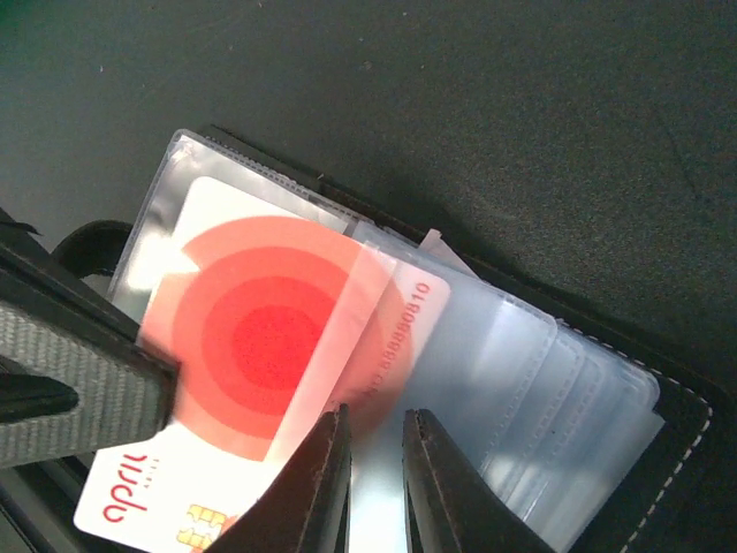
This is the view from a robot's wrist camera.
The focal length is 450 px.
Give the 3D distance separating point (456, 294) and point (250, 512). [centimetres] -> 5 cm.
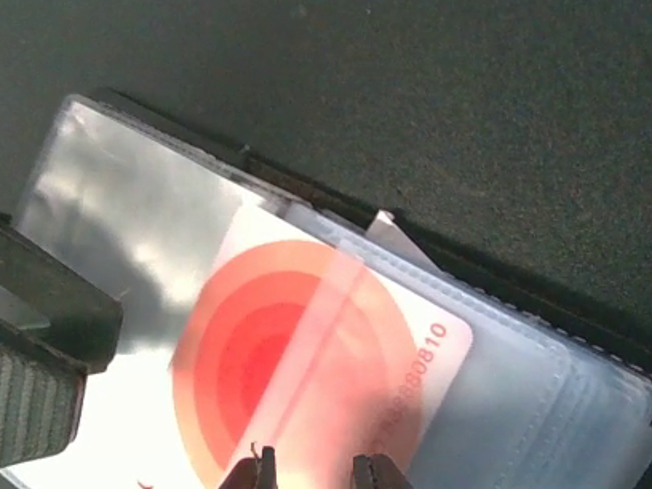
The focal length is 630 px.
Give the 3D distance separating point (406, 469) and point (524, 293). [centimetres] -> 4 cm.
